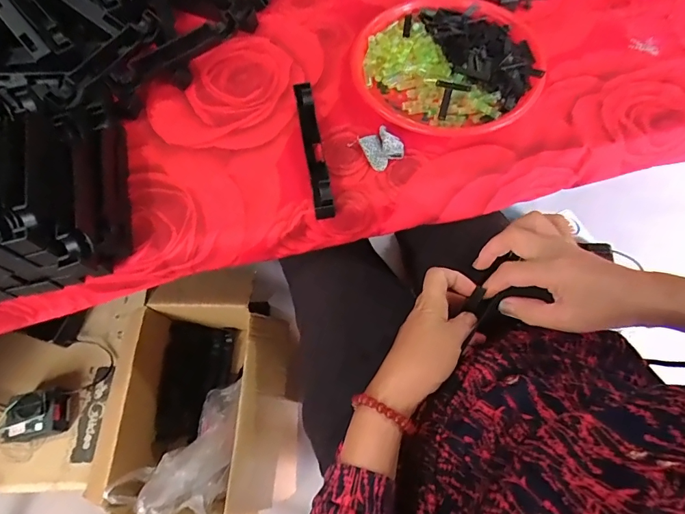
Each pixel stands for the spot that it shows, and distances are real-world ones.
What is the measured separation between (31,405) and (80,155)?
481mm

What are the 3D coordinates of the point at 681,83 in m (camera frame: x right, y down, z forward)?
(0.511, -0.262, 0.639)

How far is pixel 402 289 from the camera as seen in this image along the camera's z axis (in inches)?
24.40

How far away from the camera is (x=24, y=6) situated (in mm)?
555

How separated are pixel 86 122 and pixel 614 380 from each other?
627mm

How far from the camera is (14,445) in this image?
727 mm

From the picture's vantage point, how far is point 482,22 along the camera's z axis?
63.7 cm

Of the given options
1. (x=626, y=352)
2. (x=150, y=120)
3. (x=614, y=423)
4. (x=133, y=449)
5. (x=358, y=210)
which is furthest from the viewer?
(x=133, y=449)

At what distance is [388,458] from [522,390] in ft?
0.405

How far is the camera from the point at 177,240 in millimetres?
528

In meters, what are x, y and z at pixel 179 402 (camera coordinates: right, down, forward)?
(-0.300, 0.267, 0.776)

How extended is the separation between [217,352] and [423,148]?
0.550 meters

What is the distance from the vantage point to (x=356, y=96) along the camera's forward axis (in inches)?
22.07

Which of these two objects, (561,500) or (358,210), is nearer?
(561,500)

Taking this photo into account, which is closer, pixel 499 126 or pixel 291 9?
pixel 499 126

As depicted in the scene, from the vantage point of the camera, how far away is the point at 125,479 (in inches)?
25.23

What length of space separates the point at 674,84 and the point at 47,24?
895 mm

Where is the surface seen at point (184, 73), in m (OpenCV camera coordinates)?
(-0.231, -0.268, 0.613)

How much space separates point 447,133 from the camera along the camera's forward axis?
1.775 ft

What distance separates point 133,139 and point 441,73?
43.5 centimetres

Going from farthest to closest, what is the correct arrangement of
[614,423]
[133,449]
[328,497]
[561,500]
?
[133,449], [328,497], [614,423], [561,500]

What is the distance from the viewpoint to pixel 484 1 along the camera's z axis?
2.110ft

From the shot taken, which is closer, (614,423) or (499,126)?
(614,423)
